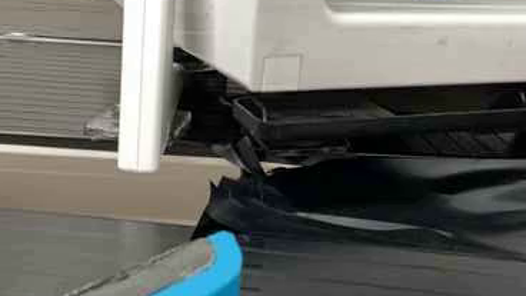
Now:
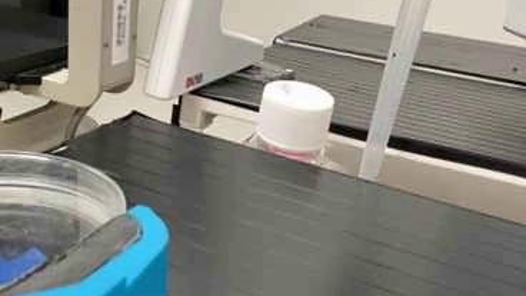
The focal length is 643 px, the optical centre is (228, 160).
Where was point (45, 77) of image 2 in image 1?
out of view
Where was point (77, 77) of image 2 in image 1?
out of view
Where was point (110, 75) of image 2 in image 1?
out of view
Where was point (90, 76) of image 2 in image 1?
out of view
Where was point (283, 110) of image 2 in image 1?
out of view
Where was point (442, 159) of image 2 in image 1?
out of view
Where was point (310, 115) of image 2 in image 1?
out of view
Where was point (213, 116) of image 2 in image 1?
out of view
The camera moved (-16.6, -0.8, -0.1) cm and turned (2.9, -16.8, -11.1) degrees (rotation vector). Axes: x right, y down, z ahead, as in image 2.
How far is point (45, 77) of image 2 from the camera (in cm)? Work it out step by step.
Same point in image 1: out of view, so can't triangulate
Estimated depth ~ 39.2 cm
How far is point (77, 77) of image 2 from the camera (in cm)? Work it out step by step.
Same point in image 1: out of view, so can't triangulate
Estimated depth ~ 37.8 cm
